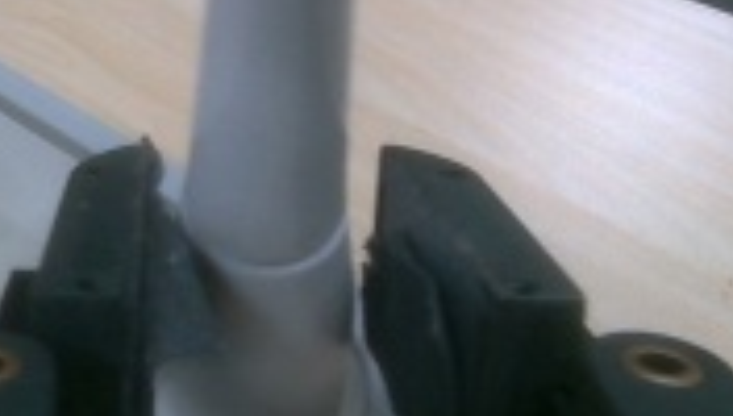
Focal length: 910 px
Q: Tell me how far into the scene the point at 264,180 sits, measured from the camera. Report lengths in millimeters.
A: 80
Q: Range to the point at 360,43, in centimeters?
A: 32.7
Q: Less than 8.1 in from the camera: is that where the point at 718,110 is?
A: No.
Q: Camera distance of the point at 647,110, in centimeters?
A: 32.3
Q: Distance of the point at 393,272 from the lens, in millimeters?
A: 90
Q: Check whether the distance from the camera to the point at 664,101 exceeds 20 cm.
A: Yes.
